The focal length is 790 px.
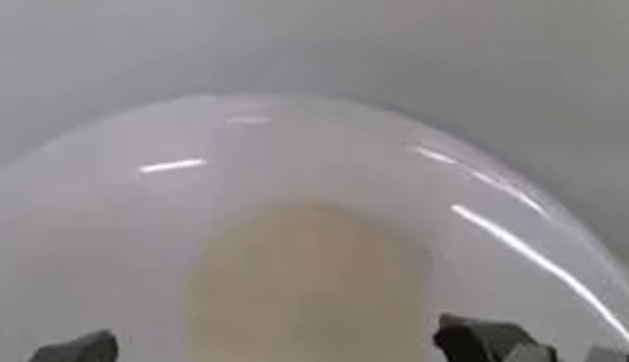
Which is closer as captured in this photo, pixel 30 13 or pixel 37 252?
pixel 37 252

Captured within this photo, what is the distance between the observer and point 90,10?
0.299 meters

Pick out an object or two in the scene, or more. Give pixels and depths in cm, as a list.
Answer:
- pale bun (303, 303): 28.3 cm

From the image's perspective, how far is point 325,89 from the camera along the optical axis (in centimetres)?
30.5

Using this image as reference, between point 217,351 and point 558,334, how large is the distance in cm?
12.0

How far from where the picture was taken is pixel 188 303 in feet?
0.917

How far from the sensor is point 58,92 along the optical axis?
29.3 cm

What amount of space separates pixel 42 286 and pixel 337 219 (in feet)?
0.351

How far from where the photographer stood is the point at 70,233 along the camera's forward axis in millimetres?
272

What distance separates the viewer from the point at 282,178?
0.282 m

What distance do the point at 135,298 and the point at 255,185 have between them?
58 millimetres

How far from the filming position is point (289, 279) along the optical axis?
0.283 metres

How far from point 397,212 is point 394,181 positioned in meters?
0.011

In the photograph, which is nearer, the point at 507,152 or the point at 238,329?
the point at 238,329

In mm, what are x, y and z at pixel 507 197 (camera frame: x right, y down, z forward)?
(67, 6, 286)

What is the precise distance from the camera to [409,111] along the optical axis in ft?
1.008

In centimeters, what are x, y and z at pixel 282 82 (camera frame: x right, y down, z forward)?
(-1.3, -3.8, 30.4)
